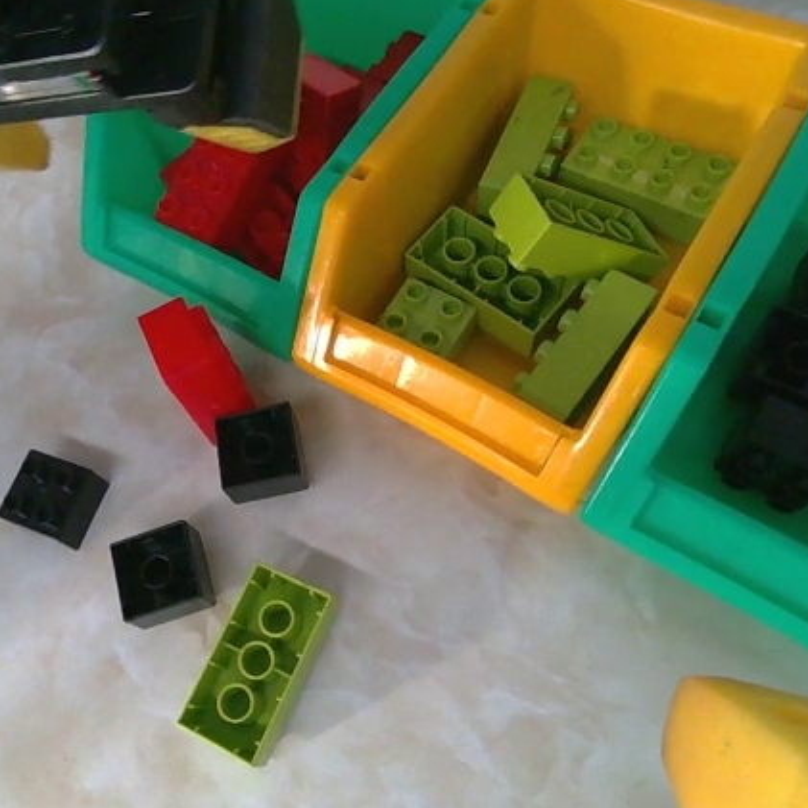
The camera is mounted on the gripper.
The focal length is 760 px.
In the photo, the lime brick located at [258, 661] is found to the left of the gripper.
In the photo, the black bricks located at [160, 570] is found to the left of the gripper.
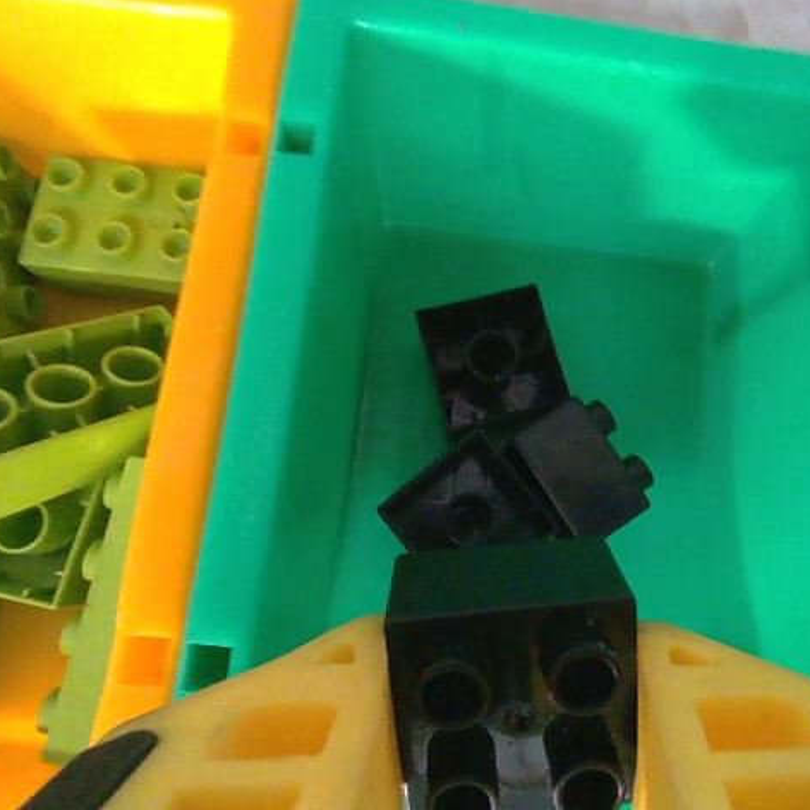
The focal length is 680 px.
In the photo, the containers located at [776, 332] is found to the right of the gripper.
